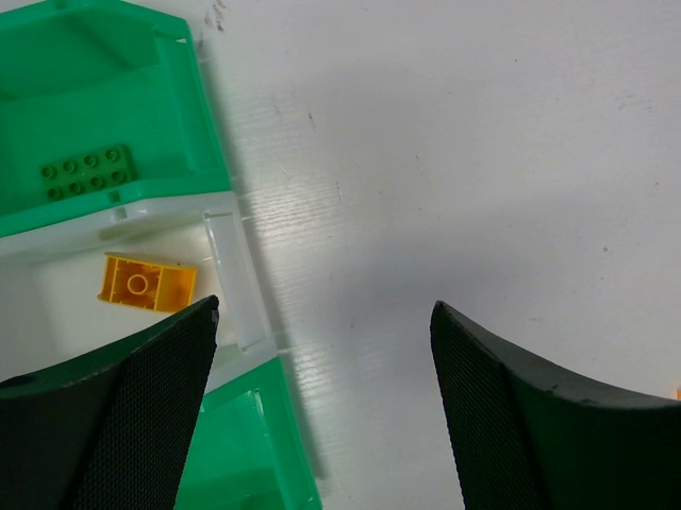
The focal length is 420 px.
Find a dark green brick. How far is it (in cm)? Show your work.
Position in the image: (87, 175)
Opposite edges: (44, 184), (131, 161)
Apparent span = sqrt((131 - 44)^2 + (184 - 161)^2) = 90 px
Physical span: about 6.5 cm
Distance = focal length * physical span / apparent span = 420 * 6.5 / 90 = 30.3 cm
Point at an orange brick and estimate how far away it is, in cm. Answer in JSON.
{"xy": [147, 285], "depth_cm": 27.4}
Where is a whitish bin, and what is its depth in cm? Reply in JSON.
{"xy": [229, 282], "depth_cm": 27.6}
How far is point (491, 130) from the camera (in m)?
0.316
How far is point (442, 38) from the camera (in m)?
0.312
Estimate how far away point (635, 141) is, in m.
0.318
